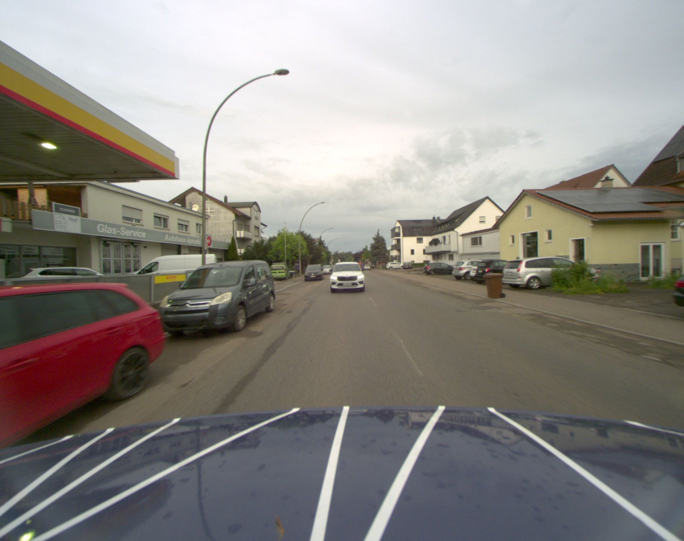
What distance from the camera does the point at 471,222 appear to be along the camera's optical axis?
47897 millimetres

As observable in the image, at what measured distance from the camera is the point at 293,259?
1663 inches

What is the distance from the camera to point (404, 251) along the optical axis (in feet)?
225

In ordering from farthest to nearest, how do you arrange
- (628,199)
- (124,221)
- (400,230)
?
(400,230), (124,221), (628,199)

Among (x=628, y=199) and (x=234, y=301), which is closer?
(x=234, y=301)

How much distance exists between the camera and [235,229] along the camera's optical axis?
1685 inches

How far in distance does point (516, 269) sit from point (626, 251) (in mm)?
7350

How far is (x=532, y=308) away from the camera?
31.6 ft

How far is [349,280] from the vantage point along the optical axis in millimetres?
15692

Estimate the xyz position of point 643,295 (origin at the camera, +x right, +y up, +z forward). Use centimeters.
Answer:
(1125, -90, 1030)

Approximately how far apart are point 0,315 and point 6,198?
22249 mm

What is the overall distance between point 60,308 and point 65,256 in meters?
21.1

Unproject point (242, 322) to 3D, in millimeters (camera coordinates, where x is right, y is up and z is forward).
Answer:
(-2444, -1285, 7058)

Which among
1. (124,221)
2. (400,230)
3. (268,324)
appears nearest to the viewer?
(268,324)

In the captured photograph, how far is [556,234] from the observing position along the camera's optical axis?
17.8 metres

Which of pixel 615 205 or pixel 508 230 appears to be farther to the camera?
pixel 508 230

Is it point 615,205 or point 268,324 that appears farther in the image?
point 615,205

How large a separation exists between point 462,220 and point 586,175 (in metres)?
17.1

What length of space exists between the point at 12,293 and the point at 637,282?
23.2 metres

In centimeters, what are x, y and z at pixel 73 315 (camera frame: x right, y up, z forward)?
(-284, -47, 306)

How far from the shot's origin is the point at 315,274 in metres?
27.5

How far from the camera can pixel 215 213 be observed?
42794 millimetres

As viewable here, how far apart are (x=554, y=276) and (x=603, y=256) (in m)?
5.34
